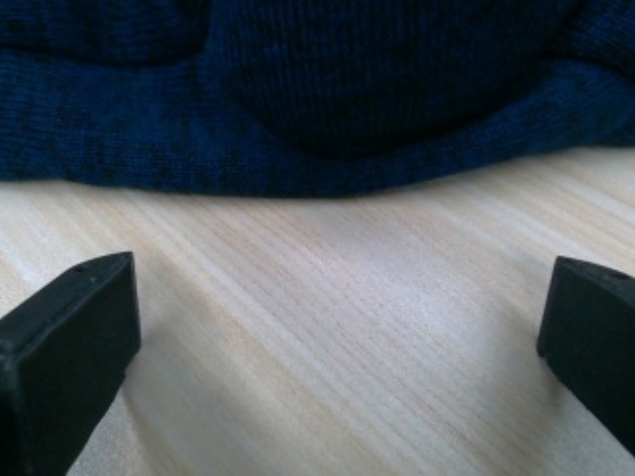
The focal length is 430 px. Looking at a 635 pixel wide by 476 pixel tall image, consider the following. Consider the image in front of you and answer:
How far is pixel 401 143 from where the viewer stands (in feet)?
0.391

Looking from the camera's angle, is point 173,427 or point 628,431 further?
point 173,427

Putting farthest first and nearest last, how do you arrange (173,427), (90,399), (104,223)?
(104,223) > (173,427) > (90,399)

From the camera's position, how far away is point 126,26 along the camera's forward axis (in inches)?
4.71

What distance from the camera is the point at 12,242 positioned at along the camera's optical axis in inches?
4.25

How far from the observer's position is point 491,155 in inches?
4.65

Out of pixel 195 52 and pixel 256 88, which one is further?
pixel 195 52

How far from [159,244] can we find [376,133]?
63 millimetres

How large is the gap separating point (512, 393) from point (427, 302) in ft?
0.087

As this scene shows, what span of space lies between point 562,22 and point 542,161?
0.118 feet

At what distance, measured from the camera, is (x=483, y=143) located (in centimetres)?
11.7

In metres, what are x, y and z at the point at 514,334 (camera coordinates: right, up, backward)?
(0.046, -0.023, -0.103)

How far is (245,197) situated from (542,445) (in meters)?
0.091

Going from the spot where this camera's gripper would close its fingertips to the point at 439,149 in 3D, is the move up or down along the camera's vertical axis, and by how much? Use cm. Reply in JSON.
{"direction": "up", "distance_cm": 3.0}

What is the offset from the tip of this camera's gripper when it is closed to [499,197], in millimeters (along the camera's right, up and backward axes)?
(47, 18, -8)

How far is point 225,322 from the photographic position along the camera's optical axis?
10.1 cm

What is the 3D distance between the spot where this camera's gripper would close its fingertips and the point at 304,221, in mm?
13

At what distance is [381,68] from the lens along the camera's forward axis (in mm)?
99

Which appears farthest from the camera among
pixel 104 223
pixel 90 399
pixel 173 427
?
pixel 104 223

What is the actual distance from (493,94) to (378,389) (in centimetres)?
7.9

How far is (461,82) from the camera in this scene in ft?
0.349

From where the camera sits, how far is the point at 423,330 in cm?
10.3

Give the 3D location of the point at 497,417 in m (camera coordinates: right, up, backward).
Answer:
(0.039, -0.039, -0.095)

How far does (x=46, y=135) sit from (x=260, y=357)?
86 millimetres

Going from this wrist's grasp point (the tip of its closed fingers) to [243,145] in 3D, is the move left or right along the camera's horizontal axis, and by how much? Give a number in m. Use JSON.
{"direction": "left", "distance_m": 0.023}

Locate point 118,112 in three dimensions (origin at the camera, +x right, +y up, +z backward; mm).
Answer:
(-57, 36, -120)
